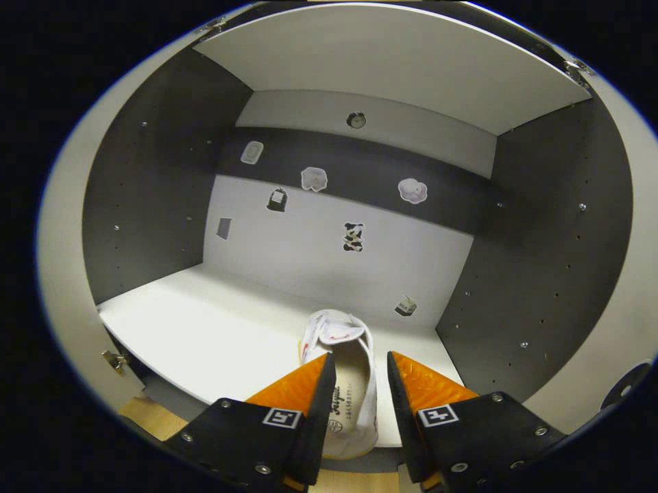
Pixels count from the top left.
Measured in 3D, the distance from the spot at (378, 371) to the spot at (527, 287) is 21.1 cm.
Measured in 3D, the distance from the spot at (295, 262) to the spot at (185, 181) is 26.3 cm.
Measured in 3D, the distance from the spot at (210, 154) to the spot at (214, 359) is 37.8 cm.
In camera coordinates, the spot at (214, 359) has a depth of 18.9 cm.
